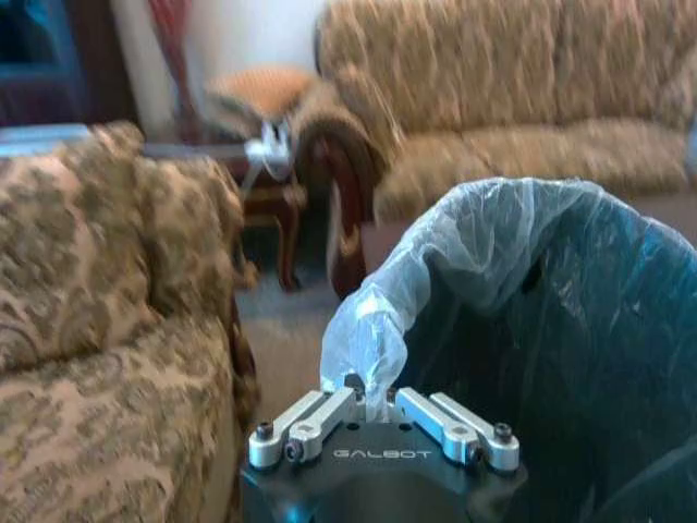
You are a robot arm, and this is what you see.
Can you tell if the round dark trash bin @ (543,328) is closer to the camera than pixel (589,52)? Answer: Yes
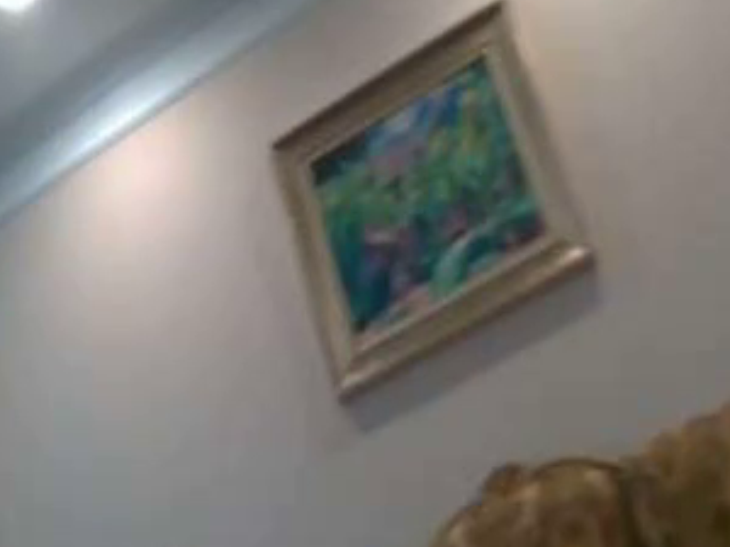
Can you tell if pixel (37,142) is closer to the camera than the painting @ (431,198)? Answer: No
